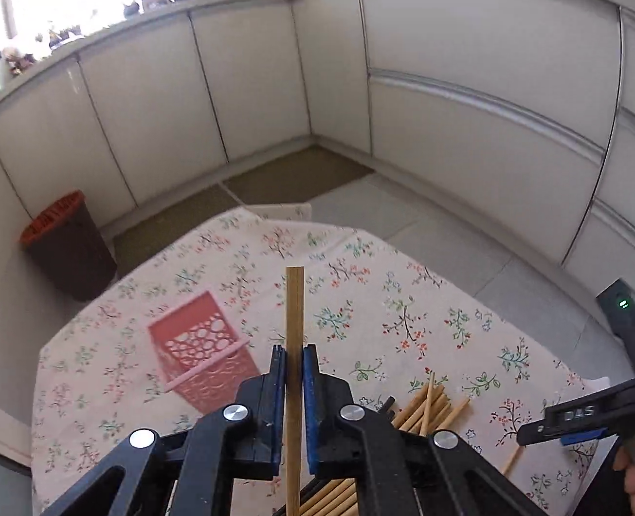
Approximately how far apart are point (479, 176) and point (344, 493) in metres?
0.789

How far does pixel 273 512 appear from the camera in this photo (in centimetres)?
19.6

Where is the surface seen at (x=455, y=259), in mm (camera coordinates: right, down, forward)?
(384, -2, 775)

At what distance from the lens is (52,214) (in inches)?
28.62

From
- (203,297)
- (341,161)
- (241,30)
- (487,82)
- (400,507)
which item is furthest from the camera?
(341,161)

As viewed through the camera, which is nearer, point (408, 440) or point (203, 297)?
point (408, 440)

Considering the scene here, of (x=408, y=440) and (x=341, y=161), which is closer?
(x=408, y=440)

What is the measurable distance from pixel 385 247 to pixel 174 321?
1.012 feet

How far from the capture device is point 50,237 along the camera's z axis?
0.613 metres

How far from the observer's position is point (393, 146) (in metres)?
0.942

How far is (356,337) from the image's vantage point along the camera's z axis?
0.334 meters

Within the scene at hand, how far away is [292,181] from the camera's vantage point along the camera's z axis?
3.784 feet

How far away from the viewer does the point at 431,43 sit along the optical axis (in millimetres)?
597

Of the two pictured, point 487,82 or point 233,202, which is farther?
point 233,202

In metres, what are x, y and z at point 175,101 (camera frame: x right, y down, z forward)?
(-0.501, -0.581, 0.898)

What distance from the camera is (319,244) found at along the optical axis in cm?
45.8

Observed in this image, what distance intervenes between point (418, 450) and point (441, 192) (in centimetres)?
94.2

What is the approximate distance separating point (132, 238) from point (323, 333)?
38.35 inches

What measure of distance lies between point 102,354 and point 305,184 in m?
0.931

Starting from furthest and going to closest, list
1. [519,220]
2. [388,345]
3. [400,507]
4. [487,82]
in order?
[519,220], [487,82], [388,345], [400,507]

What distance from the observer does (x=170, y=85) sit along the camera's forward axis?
84.9 cm

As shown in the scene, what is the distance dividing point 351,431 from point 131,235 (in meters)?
1.194

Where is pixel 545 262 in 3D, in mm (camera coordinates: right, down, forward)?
(621, -3, 642)
